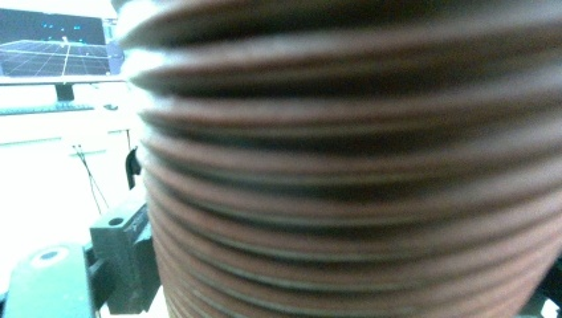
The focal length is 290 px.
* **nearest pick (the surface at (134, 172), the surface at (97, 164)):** The surface at (134, 172)
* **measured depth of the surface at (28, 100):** 1.4 meters
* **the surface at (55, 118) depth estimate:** 1.3 meters
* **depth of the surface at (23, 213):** 1.2 meters
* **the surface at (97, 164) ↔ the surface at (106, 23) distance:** 0.8 meters
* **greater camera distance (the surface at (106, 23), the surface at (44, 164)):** The surface at (106, 23)
